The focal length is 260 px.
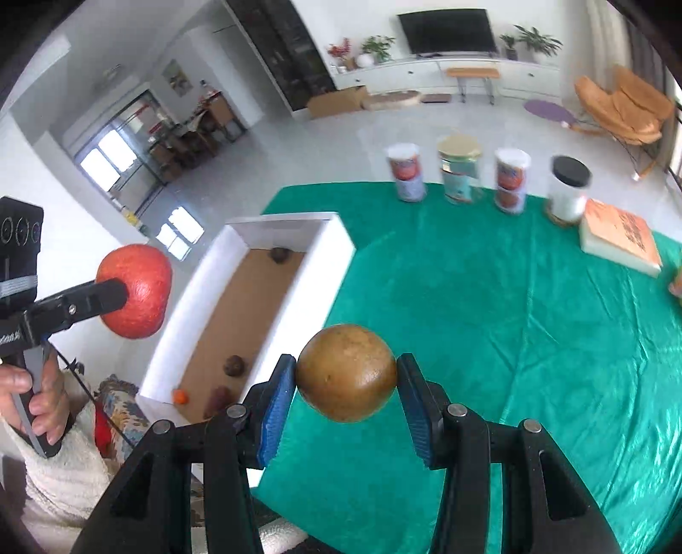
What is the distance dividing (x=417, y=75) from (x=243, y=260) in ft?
8.258

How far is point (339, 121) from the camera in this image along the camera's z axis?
2249 mm

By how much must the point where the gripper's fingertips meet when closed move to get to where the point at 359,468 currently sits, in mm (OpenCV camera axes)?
(20, 218, 191)

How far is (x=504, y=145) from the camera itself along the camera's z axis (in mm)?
1275

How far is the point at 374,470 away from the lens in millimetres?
312

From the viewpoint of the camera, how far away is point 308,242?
53.0cm

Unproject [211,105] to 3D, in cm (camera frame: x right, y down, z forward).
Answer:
(-198.3, -279.8, 278.7)

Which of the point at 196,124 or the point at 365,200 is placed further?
the point at 196,124

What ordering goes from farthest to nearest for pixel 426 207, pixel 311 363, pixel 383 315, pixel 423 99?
pixel 423 99 → pixel 426 207 → pixel 383 315 → pixel 311 363

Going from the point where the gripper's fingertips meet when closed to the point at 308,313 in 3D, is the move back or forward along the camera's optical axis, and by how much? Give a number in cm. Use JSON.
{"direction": "forward", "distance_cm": 28.3}

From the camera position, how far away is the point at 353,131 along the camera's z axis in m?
2.010

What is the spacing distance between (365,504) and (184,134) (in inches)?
185.80

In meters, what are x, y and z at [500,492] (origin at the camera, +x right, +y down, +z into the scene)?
(0.208, 0.268, 0.228)

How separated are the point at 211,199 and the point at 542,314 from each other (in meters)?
2.945

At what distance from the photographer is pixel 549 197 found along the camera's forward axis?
1.203 ft

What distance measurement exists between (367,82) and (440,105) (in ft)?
2.879

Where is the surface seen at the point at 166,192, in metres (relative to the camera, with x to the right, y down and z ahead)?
(-3.228, -1.809, 3.685)

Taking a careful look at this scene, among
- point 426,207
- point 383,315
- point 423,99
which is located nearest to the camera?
point 383,315

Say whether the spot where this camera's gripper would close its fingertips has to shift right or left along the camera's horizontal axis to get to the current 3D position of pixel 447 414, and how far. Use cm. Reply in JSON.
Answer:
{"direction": "right", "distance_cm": 3.3}

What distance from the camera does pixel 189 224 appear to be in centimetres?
235.1

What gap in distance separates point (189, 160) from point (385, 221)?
464.8cm

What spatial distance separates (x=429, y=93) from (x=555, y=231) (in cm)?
244.5

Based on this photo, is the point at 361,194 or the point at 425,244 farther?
the point at 361,194

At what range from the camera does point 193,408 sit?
0.471 m

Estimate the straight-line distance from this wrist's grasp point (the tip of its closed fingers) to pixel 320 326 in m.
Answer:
0.324

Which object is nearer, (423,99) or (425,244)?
(425,244)

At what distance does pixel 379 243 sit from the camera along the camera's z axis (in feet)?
1.695
